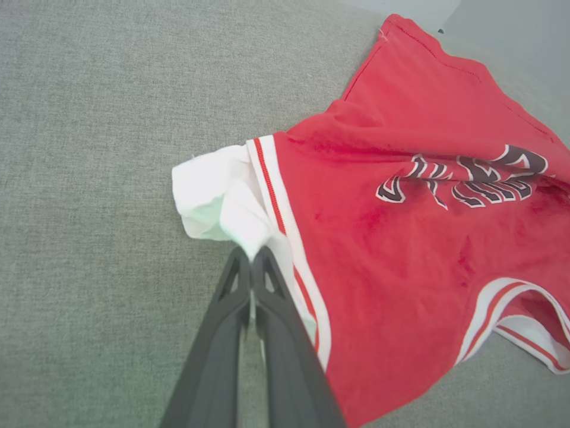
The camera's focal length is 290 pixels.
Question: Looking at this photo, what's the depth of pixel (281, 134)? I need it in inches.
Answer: Pixel (281, 134) has a depth from the camera of 7.1 inches.

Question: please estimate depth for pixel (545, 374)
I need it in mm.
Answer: The distance from the camera to pixel (545, 374) is 195 millimeters.

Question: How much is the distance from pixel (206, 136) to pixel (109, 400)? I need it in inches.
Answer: distance from pixel (206, 136) to pixel (109, 400) is roughly 5.7 inches

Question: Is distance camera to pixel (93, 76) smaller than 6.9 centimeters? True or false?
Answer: false

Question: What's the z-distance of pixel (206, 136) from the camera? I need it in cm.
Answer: Along the camera's viewing axis, pixel (206, 136) is 17.6 centimeters out.

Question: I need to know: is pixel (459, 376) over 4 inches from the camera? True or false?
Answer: true

